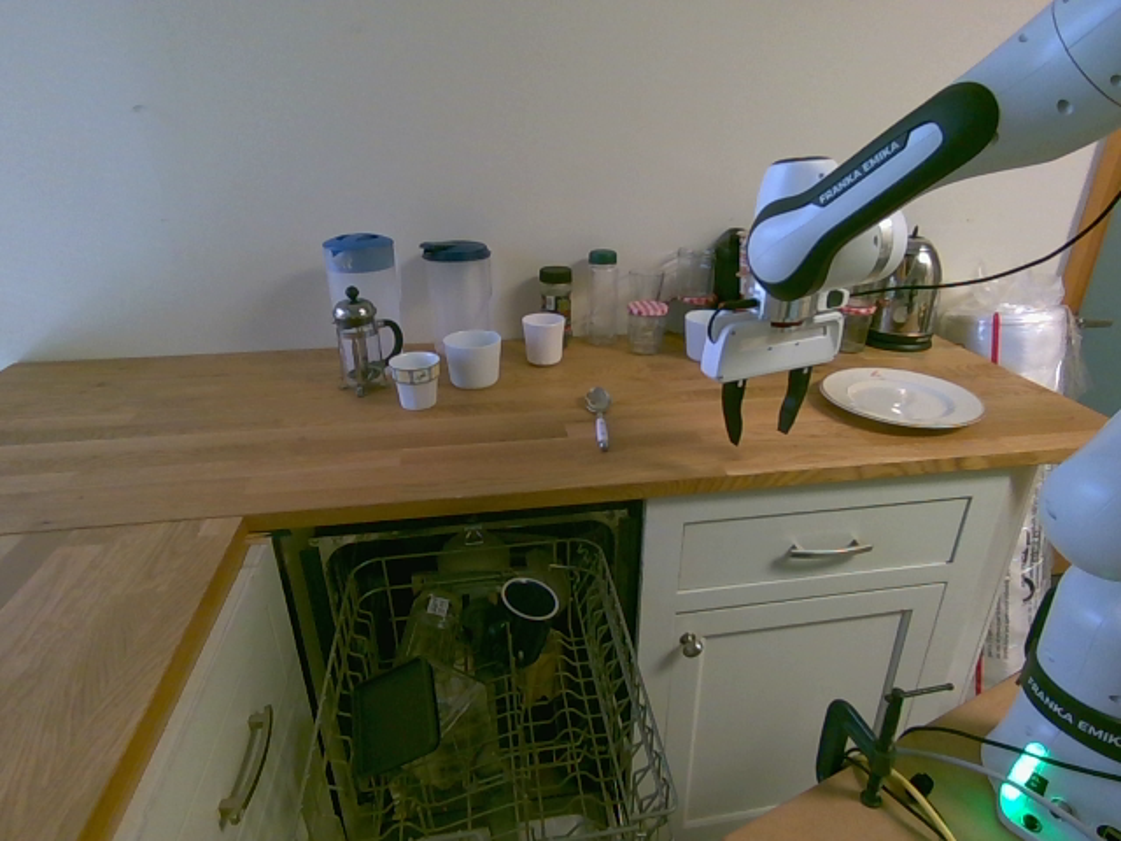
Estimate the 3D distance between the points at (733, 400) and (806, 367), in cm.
11.0
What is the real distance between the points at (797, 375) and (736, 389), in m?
0.10
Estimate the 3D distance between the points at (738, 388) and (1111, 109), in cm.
44.3
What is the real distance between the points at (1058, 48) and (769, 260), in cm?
26.5
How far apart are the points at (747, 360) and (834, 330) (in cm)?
13.5
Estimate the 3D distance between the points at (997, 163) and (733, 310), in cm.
31.3
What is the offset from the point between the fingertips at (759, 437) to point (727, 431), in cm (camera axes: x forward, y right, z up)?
-2.0, -4.7, 0.7
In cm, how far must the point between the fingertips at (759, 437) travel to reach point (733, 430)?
5.5
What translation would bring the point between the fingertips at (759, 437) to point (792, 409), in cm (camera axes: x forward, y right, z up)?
-0.9, 4.2, 3.7
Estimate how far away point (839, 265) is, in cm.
68.7
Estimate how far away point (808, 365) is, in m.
0.90
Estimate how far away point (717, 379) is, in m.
0.85
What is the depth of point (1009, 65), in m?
0.54
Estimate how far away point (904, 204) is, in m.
0.61
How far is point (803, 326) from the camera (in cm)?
87.1
